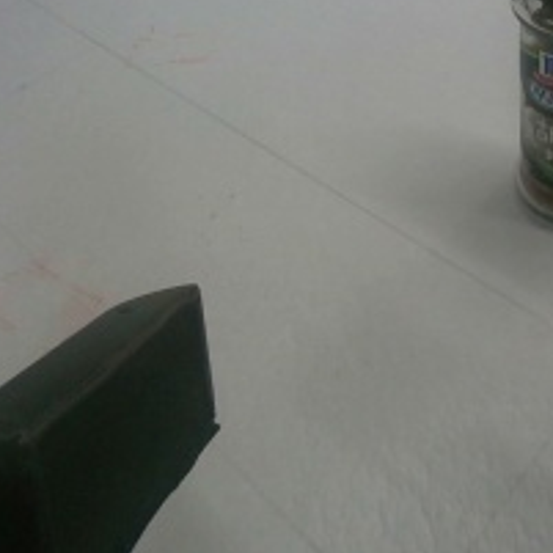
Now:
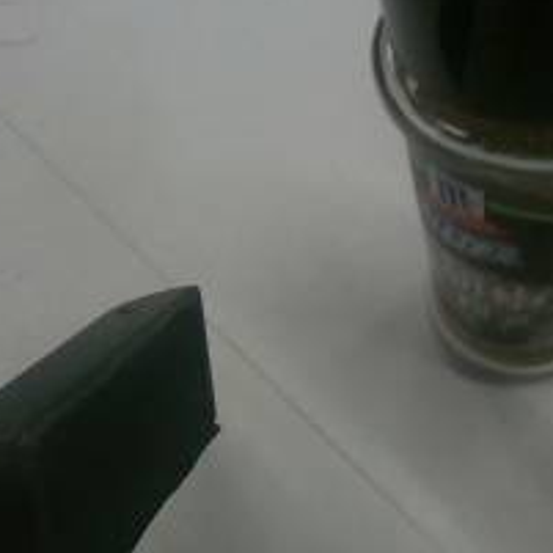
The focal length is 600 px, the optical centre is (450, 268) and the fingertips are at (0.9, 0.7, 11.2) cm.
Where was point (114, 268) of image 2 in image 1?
[297, 188]
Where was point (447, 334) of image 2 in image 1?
[529, 199]
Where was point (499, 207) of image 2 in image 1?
out of view
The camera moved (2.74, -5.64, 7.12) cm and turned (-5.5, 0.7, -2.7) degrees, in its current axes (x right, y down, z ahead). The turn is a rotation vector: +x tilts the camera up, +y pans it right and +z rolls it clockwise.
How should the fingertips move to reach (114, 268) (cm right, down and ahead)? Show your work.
Same point in image 1: (297, 188)
Lens distortion: small
Corrected for the turn = (297, 188) rotated by (5.5, -0.7, 2.7) degrees = (292, 121)
Parallax in x = 292 − 114 = 178 px
Pixels from centre = 292 − 450 = -158 px
Depth = (focal length × move right − pixels from centre × move ahead) ÷ parallax = (600 × 2.74 − (-158) × 7.12) ÷ 178 = (1644 − (-1124.96)) ÷ 178 = 2768.96 ÷ 178 = 15.6 cm
Right of the camera = (x − centre x) × depth ÷ focal length = (114 − 450) × 15.6 ÷ 600 = -8.7 cm
Down from the camera = (y − centre y) × depth ÷ focal length = (268 − 268) × 15.6 ÷ 600 = 0.0 cm
From the fingertips = (right, down, depth) − fingertips = (-8.7, 0.0, 15.6) − (0.9, 0.7, 11.2) = (-9.6, -0.7, 4.4) cm
Would the fingertips close on that exact spot? no
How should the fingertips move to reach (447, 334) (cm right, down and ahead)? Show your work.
Same point in image 1: (529, 199)
Lens distortion: small
Corrected for the turn = (529, 199) rotated by (5.5, -0.7, 2.7) degrees = (527, 144)
Parallax in y = 144 − 334 = -190 px
Pixels from centre = 144 − 268 = -124 px
Depth = (focal length × move down − pixels from centre × move ahead) ÷ parallax = (600 × (-5.64) − (-124) × 7.12) ÷ (-190) = (-3384 − (-882.88)) ÷ (-190) = -2501.12 ÷ (-190) = 13.2 cm
Right of the camera = (x − centre x) × depth ÷ focal length = (447 − 450) × 13.2 ÷ 600 = -0.1 cm
Down from the camera = (y − centre y) × depth ÷ focal length = (334 − 268) × 13.2 ÷ 600 = 1.5 cm
From the fingertips = (right, down, depth) − fingertips = (-0.1, 1.5, 13.2) − (0.9, 0.7, 11.2) = (-1.0, 0.8, 2.0) cm
Would the fingertips close on that exact spot? no
